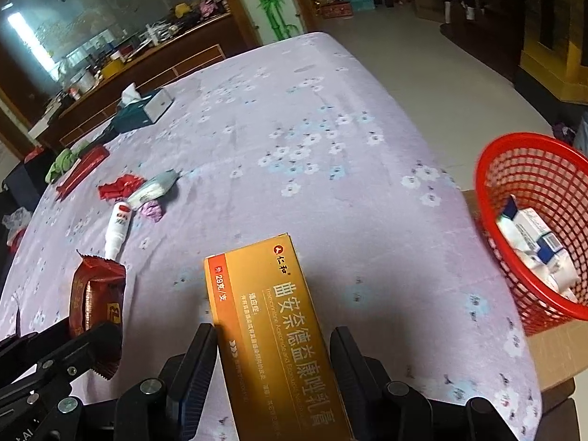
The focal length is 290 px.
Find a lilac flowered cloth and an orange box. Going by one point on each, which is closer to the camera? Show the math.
Lilac flowered cloth: at (281, 137), depth ~ 36.5 cm
Orange box: at (289, 413), depth ~ 10.3 cm
Comparison: 10.3 < 36.5
Closer: orange box
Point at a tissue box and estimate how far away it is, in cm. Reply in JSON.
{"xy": [139, 114], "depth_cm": 55.3}
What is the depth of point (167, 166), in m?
0.43
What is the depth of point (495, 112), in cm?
120.1
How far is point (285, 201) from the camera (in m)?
0.30
